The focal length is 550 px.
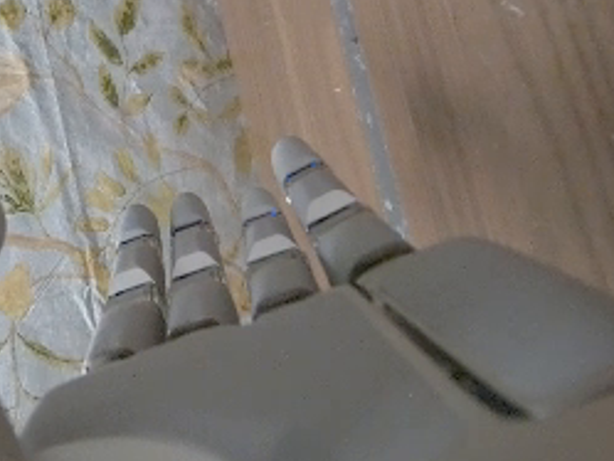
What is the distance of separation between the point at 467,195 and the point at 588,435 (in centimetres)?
16.0

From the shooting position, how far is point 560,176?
176mm

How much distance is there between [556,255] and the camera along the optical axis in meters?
0.19

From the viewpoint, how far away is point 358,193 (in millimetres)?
306

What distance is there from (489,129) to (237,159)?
33.2 cm

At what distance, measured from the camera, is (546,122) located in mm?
175

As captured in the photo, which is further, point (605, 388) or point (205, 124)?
point (205, 124)

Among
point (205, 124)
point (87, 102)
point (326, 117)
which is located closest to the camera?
point (326, 117)

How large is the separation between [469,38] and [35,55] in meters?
0.38

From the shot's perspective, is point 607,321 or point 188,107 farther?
point 188,107

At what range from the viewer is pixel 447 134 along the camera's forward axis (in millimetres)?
219

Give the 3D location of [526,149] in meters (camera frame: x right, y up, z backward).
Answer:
(0.058, 0.022, -0.185)

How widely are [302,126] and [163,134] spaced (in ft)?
0.54

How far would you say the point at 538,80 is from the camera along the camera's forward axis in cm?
17.3

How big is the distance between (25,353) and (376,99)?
322 mm

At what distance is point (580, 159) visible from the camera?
6.62 inches

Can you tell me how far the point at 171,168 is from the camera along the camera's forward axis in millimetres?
474

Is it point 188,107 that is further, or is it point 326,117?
point 188,107

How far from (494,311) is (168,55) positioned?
0.46 metres

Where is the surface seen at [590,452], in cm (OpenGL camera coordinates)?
(2.3, -1.8, -6.1)

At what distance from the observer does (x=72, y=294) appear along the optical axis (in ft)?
1.39

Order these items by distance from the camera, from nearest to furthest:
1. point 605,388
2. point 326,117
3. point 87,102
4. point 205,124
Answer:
point 605,388 → point 326,117 → point 87,102 → point 205,124

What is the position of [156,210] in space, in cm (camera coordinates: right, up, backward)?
(-13.0, 1.5, -46.3)
